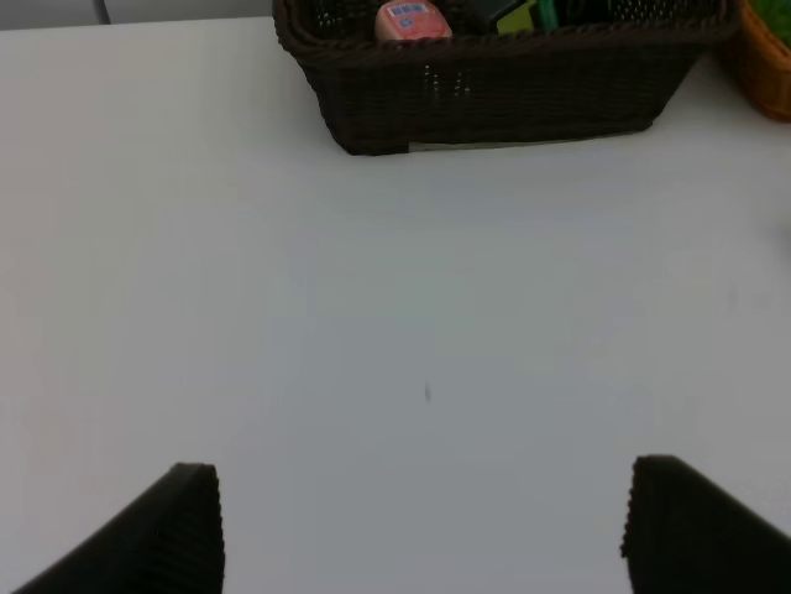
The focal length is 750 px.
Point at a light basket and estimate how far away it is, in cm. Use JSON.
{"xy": [769, 63], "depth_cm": 54.4}
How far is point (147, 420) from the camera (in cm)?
42.2
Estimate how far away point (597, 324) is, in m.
0.461
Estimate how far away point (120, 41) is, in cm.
62.4
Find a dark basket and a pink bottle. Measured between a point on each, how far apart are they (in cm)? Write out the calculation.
Dark basket: at (496, 94), depth ≈ 50.8 cm
Pink bottle: at (408, 21), depth ≈ 55.6 cm
Gap in the image plane ≈ 8.8 cm
Depth gap = 55.6 − 50.8 = 4.8 cm
Total distance = √(gap in the image plane² + depth gap²) = √(8.8² + 4.8²) = 10.0 cm
